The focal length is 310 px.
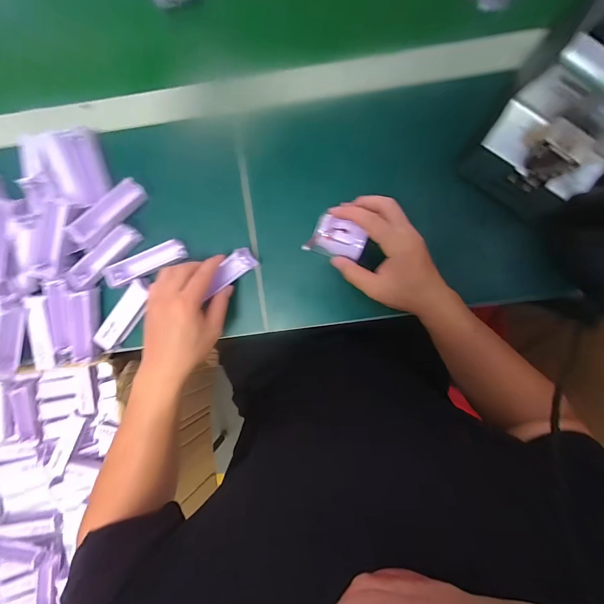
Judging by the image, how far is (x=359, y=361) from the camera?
0.541m

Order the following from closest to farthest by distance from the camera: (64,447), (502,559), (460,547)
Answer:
(502,559)
(460,547)
(64,447)

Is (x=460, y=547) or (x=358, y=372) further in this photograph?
(x=358, y=372)

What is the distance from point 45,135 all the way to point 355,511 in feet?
2.246

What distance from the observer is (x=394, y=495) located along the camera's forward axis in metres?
0.467

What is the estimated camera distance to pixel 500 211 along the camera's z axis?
1.353 ft

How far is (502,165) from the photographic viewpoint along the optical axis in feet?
1.146

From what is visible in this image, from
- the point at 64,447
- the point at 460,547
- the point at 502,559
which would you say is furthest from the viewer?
the point at 64,447

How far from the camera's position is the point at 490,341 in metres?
0.382

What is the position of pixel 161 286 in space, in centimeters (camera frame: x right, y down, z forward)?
(-16.5, -1.9, 36.8)

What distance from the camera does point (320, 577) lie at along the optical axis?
1.605ft

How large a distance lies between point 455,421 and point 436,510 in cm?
12.9

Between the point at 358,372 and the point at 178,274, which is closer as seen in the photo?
the point at 178,274

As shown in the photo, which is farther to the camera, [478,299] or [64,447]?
[64,447]

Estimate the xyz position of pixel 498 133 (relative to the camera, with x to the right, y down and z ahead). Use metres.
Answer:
(0.207, -0.178, 0.330)

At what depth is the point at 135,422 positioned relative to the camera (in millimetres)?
356

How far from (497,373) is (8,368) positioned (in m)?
0.642

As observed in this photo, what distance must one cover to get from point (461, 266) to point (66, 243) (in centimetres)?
54.3

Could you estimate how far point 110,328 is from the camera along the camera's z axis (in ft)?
1.369

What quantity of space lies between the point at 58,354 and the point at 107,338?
0.070 meters

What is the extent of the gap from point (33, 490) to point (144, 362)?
1.752ft

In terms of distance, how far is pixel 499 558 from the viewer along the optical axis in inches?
13.94

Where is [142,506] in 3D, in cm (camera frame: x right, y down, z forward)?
(-18.2, 23.4, 35.7)
